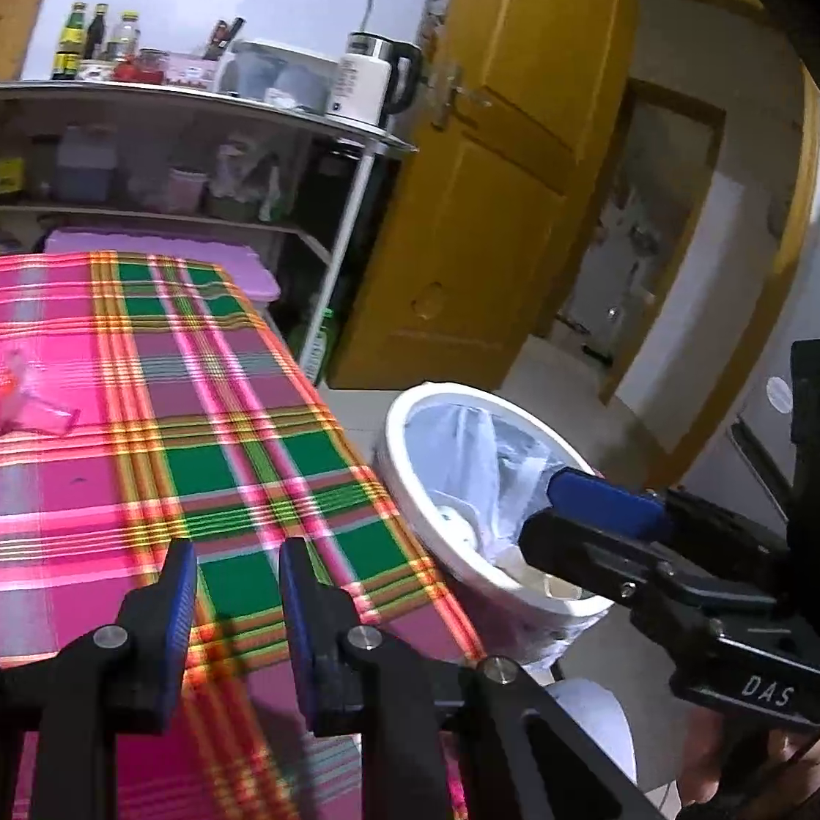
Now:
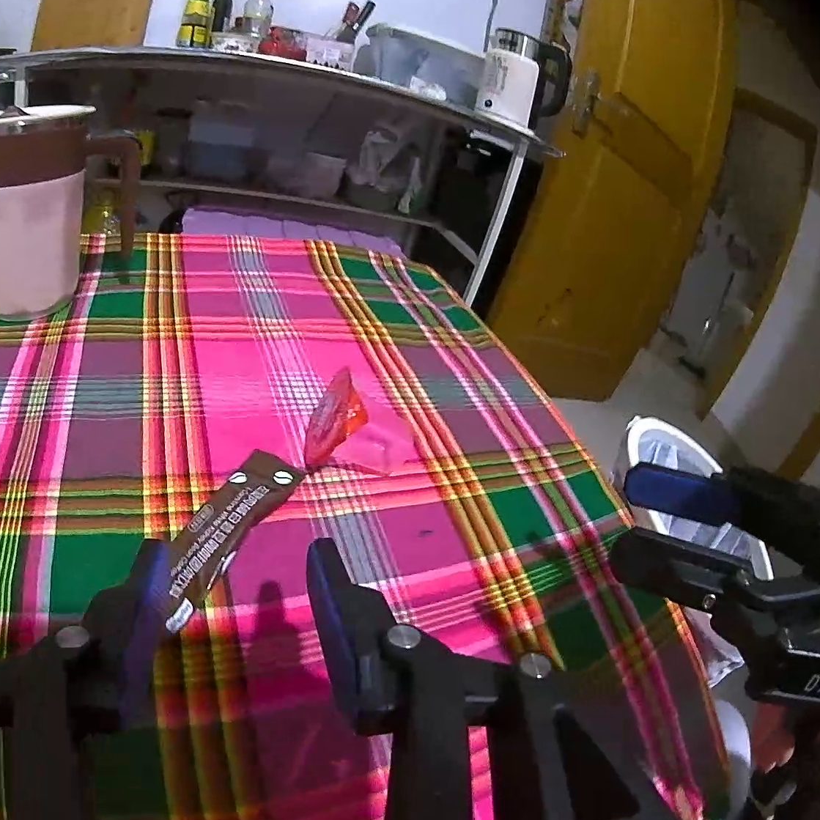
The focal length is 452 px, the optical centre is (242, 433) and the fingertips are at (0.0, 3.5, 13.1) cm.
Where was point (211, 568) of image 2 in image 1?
out of view
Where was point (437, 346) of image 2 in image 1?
[178, 331]
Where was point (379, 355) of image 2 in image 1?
[109, 342]
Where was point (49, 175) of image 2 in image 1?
out of view
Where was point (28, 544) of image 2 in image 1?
out of view
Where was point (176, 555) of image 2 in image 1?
out of view
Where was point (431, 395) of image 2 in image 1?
[148, 371]
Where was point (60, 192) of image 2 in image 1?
out of view
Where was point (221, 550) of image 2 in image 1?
out of view
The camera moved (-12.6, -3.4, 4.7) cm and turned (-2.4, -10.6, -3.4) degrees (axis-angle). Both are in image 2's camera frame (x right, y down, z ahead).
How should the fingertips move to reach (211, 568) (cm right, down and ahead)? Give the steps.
In image 1: out of view, so can't triangulate
Depth by eye ≈ 16.0 cm
Right of the camera = (x − centre x) × depth / focal length = (211 − 242) × 16.0 / 452 = -1.1 cm
Down from the camera = (y − centre y) × depth / focal length = (568 − 433) × 16.0 / 452 = 4.8 cm
From the fingertips = (right, down, depth) − fingertips = (-1.1, 4.8, 16.0) − (0.0, 3.5, 13.1) = (-1.1, 1.3, 2.9) cm
If I closed now, would that point be between the fingertips? no
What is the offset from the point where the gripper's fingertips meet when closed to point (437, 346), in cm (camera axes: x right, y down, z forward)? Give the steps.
In image 1: (178, 331)
Lens distortion: too large to triangulate
Depth by eye ≈ 31.2 cm
Right of the camera ≈ 14.6 cm
Down from the camera ≈ -6.6 cm
From the fingertips = (right, down, depth) − fingertips = (14.6, -6.6, 31.2) − (0.0, 3.5, 13.1) = (14.6, -10.1, 18.1) cm
If I closed now, would that point be between the fingertips? no
